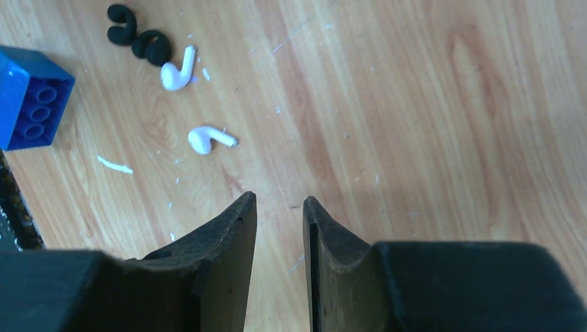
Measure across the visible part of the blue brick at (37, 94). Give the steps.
True size ≈ 7.1 cm
Opposite edges: (37, 51), (37, 146)
Size in the image = 146 - 51 = 95 px
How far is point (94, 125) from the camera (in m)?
0.227
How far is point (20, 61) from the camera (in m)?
0.200
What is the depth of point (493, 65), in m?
0.154
